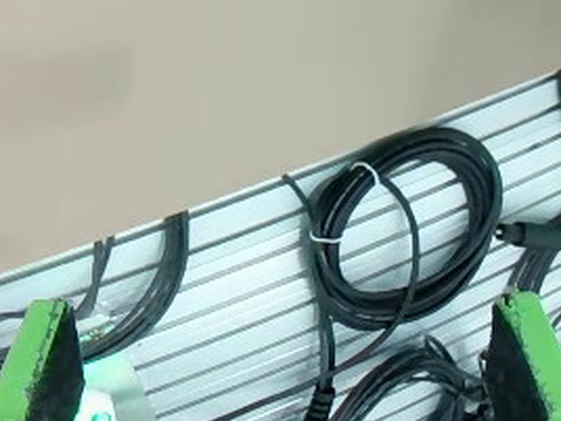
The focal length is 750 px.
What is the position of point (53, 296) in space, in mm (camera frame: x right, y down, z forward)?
(-164, 64, 529)

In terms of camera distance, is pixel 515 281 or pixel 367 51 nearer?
pixel 367 51

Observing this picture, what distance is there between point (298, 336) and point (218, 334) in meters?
0.07

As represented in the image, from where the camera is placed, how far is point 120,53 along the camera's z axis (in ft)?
1.09

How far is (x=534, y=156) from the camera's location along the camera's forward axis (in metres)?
0.65

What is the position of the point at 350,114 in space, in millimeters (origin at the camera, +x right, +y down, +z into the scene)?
(37, -50, 391)

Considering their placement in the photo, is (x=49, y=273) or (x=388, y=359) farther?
(x=388, y=359)

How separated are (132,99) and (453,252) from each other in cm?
39.3

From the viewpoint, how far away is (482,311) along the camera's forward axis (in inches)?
28.14

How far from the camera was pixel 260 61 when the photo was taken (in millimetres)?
358

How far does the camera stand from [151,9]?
0.33 metres

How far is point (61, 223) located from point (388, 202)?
31.3cm

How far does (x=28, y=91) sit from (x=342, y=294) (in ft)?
1.17

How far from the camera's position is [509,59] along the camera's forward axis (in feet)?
1.36

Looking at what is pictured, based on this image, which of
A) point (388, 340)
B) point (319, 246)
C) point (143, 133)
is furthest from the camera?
point (388, 340)

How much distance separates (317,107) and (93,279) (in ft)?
0.80

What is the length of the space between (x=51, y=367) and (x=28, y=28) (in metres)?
0.23

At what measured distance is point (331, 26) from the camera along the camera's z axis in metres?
0.36

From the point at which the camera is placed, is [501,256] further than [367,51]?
Yes

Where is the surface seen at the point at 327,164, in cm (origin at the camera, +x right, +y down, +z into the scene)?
(3.6, -3.5, 57.0)

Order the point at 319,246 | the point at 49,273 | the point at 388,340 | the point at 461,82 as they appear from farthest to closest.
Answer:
the point at 388,340 > the point at 319,246 > the point at 49,273 > the point at 461,82

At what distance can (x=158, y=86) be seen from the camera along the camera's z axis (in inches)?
13.60

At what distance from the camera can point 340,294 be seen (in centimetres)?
61.5
